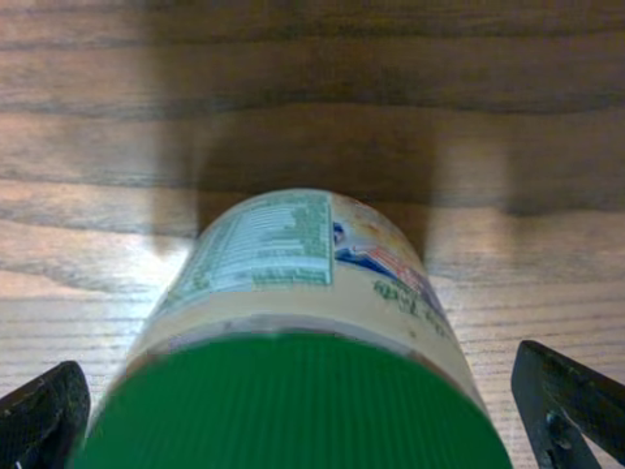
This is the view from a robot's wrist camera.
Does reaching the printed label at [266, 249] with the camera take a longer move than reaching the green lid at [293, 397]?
Yes.
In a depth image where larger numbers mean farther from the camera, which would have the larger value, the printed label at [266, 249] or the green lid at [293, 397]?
The printed label.
